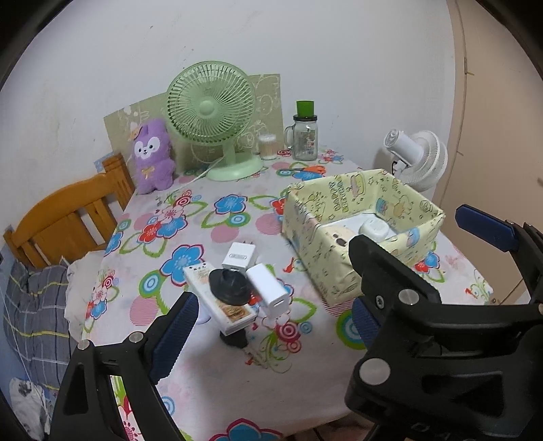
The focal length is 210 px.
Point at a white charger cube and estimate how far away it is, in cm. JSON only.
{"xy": [272, 293], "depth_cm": 22.6}
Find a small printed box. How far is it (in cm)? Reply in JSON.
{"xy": [317, 203], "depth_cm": 31.9}
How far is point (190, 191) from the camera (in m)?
0.521
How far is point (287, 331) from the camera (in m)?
0.233
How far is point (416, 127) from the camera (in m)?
0.766
